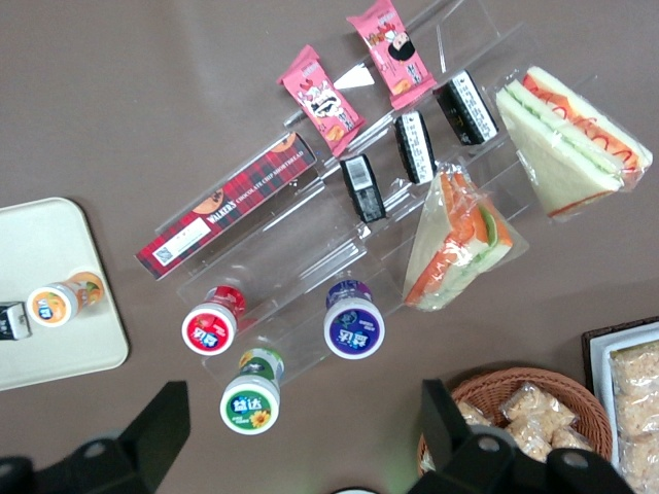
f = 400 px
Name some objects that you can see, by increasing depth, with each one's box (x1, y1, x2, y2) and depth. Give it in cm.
- wrapped sandwich: [404, 165, 526, 311]; 32.4 cm
- wrapped sandwich: [496, 67, 653, 218]; 32.8 cm
- white plastic bottle: [324, 280, 385, 359]; 35.4 cm
- white plastic bottle: [219, 348, 284, 435]; 36.9 cm
- white plastic bottle: [181, 286, 245, 356]; 41.8 cm
- pink snack packet: [347, 0, 437, 110]; 45.9 cm
- pink snack packet: [278, 45, 365, 157]; 47.3 cm
- wrapped bread snack: [611, 342, 659, 396]; 55.8 cm
- white tray: [0, 198, 128, 390]; 56.1 cm
- clear plastic display stand: [178, 0, 535, 386]; 56.9 cm
- wrapped bread snack: [616, 392, 659, 437]; 57.3 cm
- white tray: [590, 322, 659, 467]; 58.0 cm
- wrapped bread snack: [501, 383, 577, 426]; 58.1 cm
- brown wicker basket: [452, 367, 613, 460]; 59.1 cm

